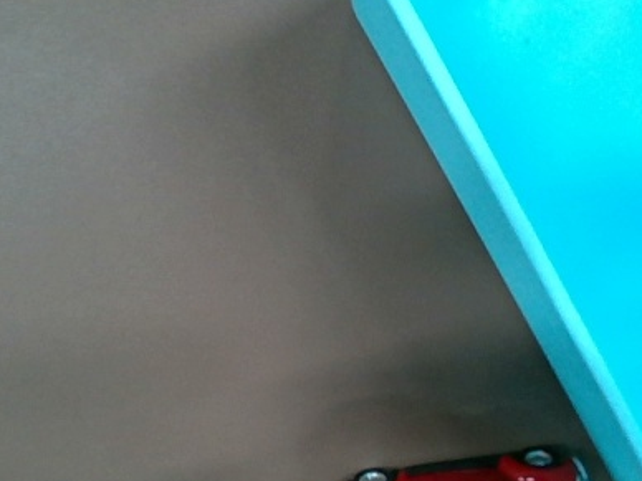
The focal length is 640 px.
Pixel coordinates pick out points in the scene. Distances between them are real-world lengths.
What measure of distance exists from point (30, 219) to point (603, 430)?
22.4cm

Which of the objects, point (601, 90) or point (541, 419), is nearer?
point (601, 90)

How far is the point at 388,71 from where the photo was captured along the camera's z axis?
0.244 m

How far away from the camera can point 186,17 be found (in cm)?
23.9

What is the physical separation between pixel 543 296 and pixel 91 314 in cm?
17.4

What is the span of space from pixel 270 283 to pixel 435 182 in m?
0.077

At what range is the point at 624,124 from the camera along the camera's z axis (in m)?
0.250

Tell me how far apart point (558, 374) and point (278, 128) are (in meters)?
0.150

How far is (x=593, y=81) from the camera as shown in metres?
0.247

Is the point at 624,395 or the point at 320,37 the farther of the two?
the point at 624,395

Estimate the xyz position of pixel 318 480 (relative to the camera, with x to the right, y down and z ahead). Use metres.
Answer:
(-0.001, 0.104, 0.272)

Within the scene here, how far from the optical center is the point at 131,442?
10.46 inches

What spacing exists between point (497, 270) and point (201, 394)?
0.132 m

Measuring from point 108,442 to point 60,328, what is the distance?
0.053m

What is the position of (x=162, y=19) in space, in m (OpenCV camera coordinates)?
(-0.059, -0.082, 0.239)

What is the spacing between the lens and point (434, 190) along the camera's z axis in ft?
0.831

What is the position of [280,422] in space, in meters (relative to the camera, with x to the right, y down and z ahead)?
(-0.017, 0.077, 0.267)

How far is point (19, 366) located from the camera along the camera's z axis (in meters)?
0.258

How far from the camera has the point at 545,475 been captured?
0.838ft

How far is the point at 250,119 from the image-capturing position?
0.808 feet
